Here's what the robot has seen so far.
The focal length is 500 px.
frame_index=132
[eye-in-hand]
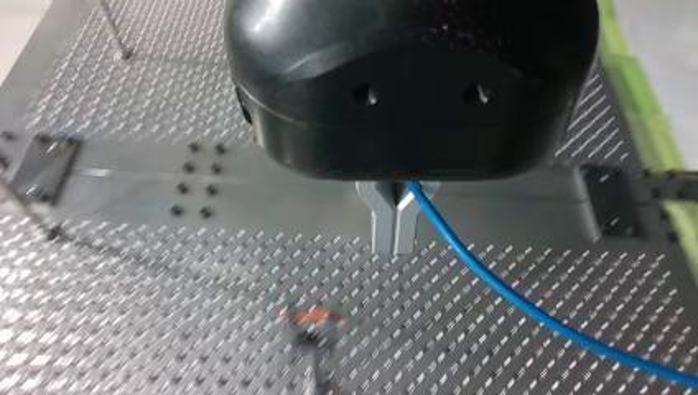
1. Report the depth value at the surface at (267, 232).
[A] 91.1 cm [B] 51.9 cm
B
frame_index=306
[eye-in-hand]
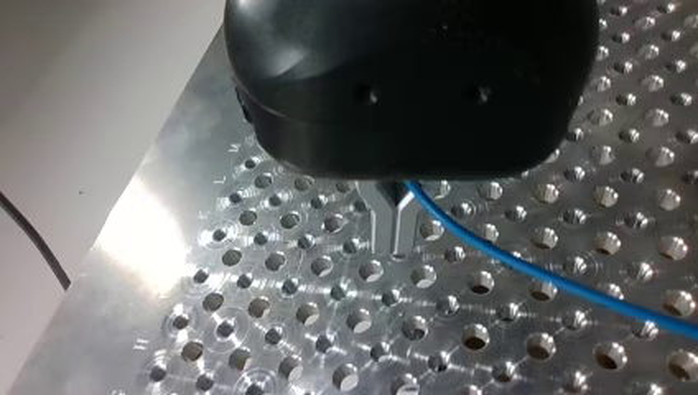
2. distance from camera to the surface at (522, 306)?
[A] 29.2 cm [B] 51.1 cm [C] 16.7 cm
C
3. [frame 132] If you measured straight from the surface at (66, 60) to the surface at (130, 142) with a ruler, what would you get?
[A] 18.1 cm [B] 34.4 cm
A
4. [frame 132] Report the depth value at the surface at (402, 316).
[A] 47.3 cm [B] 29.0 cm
A
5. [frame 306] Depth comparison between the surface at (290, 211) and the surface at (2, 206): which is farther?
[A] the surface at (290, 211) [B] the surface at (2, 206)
B
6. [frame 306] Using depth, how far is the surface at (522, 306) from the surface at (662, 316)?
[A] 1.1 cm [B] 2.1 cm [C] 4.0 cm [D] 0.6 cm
C
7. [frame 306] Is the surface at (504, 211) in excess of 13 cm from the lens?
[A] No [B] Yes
B
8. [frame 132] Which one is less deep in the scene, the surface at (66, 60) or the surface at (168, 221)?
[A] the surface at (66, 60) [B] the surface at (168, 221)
B
